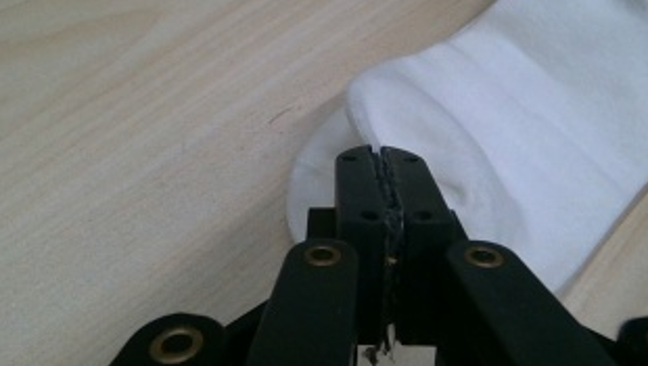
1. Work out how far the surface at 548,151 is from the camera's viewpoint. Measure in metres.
~0.146 metres
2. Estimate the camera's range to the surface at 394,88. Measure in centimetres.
~12.1 centimetres
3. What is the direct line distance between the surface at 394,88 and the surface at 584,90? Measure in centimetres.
~8.4 centimetres
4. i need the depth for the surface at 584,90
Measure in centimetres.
~15.8 centimetres
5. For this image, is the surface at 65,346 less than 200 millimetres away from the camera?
yes
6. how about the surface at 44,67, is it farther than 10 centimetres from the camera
yes
